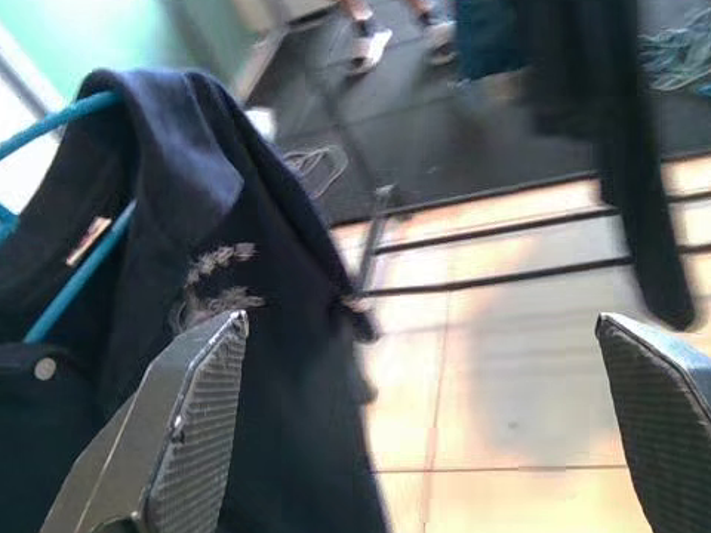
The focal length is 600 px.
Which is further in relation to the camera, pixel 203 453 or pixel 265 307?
pixel 265 307

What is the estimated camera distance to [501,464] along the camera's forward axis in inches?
34.62

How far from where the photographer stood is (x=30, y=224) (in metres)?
0.275

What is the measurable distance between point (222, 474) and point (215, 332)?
0.022 metres

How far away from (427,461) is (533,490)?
16.3cm

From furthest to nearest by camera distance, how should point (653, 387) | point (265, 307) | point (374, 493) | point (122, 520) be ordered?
point (374, 493) > point (265, 307) > point (653, 387) > point (122, 520)

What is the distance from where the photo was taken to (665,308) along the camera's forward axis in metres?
0.714

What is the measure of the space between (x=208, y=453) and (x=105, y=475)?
1.9cm

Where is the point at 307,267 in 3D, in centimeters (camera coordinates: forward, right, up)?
(45.9, -3.6, 0.0)

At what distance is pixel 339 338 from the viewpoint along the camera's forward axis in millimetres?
508

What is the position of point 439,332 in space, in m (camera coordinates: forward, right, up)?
(1.056, 0.148, -0.115)

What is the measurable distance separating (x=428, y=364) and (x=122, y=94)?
81.5cm

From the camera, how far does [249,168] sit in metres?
0.393

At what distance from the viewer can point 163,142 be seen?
0.944 ft

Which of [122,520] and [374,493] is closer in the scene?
[122,520]

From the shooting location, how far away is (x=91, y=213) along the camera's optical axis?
0.944ft

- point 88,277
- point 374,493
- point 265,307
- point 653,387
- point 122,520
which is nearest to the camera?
point 122,520

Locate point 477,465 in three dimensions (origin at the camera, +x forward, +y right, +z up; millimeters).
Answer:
(891, 182, -294)

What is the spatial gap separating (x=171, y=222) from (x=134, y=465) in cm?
23.5

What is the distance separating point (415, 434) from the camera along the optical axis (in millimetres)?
953

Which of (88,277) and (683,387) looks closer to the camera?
(683,387)

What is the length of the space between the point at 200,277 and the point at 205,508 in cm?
30.3

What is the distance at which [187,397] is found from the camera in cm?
8.3
